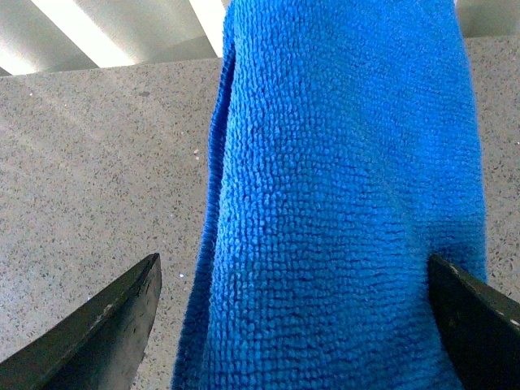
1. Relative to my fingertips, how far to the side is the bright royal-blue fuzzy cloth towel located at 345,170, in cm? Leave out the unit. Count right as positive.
+1.4
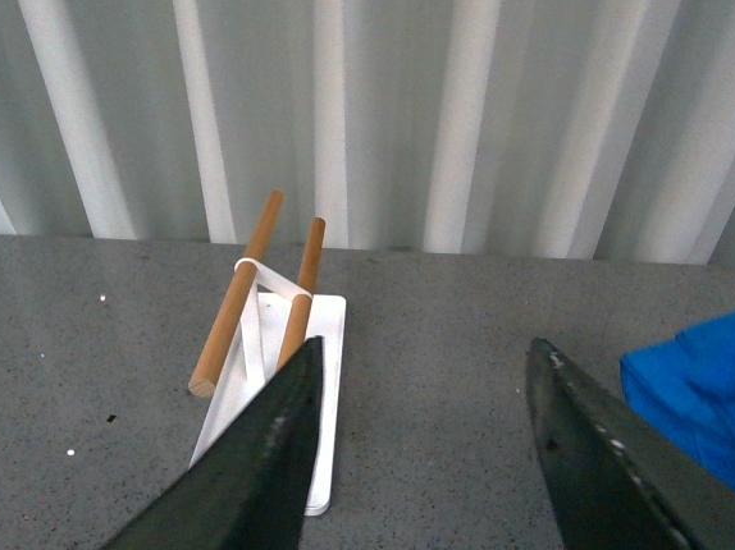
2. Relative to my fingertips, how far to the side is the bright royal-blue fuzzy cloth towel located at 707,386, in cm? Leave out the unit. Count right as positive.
+22.3
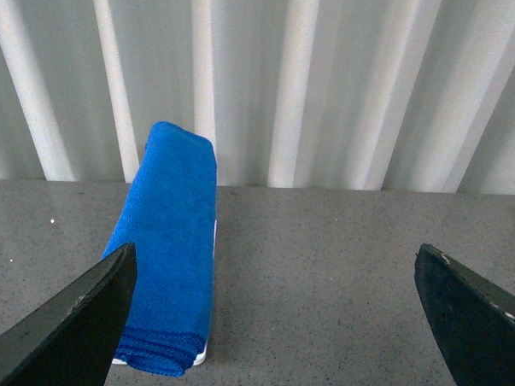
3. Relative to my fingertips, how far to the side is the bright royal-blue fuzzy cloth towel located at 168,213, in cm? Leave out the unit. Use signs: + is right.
-8.0
